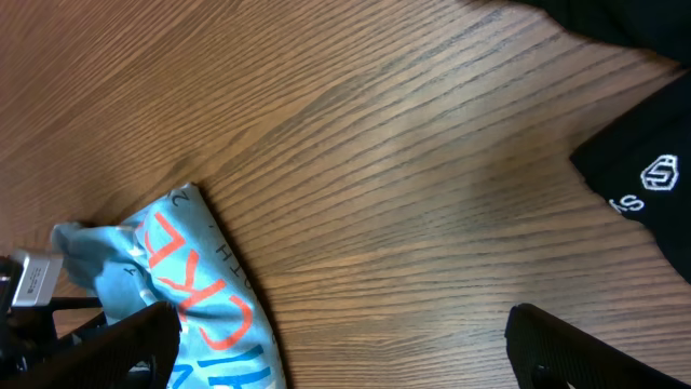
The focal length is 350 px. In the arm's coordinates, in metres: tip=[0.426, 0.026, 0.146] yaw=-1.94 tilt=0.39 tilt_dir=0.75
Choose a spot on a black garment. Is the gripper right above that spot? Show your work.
Black garment: pixel (634, 23)
Going straight down, the gripper lands at: (423, 189)
Offset right in the picture ≈ 0.095 m
Offset up in the picture ≈ 0.093 m
Picture right, in the arm's axes = (cos(yaw), sin(yaw)) = (cos(-1.94), sin(-1.94)) = (-0.361, -0.933)
Picture up, in the arm's axes = (-sin(yaw), cos(yaw)) = (0.933, -0.361)
Move = offset right * picture right + offset up * picture up = 0.095 * (-0.361, -0.933) + 0.093 * (0.933, -0.361) = (0.052, -0.122) m
New position = tip + move = (0.426, 0.026) + (0.052, -0.122) = (0.478, -0.096) m
Distance to move = sqrt(0.052^2 + (-0.122)^2) = 0.133 m
Lined up (within 0.02 m)? 0.133 >= 0.02, so no
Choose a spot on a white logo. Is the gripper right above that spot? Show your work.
White logo: pixel (661, 173)
Going straight down, the gripper lands at: (423, 189)
Offset right in the picture ≈ 0.117 m
Offset up in the picture ≈ 0.024 m
Picture right, in the arm's axes = (cos(yaw), sin(yaw)) = (cos(-1.94), sin(-1.94)) = (-0.361, -0.933)
Picture up, in the arm's axes = (-sin(yaw), cos(yaw)) = (0.933, -0.361)
Move = offset right * picture right + offset up * picture up = 0.117 * (-0.361, -0.933) + 0.024 * (0.933, -0.361) = (-0.020, -0.118) m
New position = tip + move = (0.426, 0.026) + (-0.020, -0.118) = (0.406, -0.092) m
Distance to move = sqrt((-0.020)^2 + (-0.118)^2) = 0.120 m
Lined up (within 0.02 m)? 0.120 >= 0.02, so no
